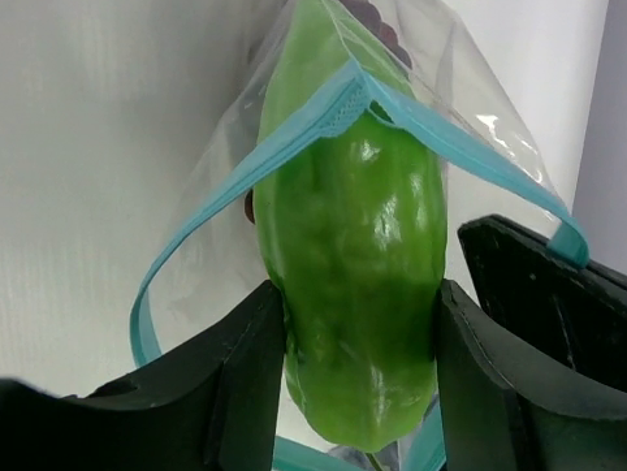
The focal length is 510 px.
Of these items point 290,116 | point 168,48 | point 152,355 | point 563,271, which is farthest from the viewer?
point 152,355

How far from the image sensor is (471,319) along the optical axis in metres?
0.11

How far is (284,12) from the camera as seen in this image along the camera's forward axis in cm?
23.8

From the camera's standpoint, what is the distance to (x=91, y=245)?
0.709 ft

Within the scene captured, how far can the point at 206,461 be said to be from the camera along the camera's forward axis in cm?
7.4

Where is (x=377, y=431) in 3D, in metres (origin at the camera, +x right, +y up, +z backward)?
(0.017, -0.052, -0.133)

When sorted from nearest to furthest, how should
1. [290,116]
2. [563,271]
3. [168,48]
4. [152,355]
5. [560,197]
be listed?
[290,116] → [563,271] → [168,48] → [152,355] → [560,197]

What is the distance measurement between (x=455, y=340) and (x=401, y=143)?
45mm

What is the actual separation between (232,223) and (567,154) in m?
0.41

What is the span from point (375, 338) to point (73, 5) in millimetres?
163

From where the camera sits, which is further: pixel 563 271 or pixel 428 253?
pixel 563 271

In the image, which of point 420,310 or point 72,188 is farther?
point 72,188

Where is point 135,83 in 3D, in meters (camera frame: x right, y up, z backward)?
(-0.072, 0.061, -0.211)

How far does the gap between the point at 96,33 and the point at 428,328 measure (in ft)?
0.54

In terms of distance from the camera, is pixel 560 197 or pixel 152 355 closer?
pixel 152 355

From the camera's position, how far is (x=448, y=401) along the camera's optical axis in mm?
117

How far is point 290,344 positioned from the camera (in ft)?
0.45

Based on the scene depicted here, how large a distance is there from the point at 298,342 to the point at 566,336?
0.271 feet

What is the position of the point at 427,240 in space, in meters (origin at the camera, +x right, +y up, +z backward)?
(0.028, -0.001, -0.123)

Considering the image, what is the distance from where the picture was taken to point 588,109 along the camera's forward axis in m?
0.52

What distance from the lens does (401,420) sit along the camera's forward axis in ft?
0.45

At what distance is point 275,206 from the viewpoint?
12.2 centimetres

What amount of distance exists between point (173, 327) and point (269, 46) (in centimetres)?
14.1
